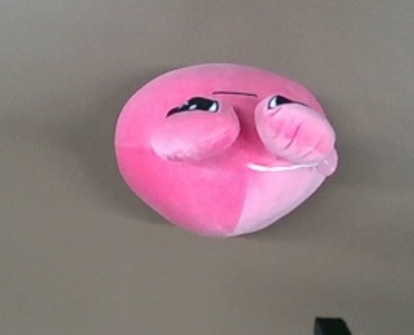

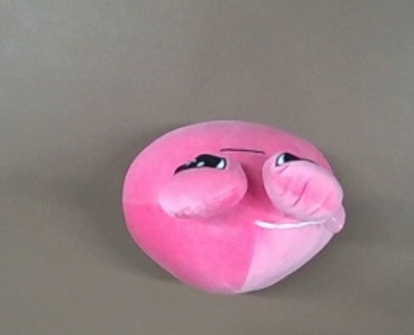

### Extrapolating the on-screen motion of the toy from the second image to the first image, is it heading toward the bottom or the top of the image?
The top.

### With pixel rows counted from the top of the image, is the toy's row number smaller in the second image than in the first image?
No.

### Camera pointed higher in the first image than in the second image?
No.

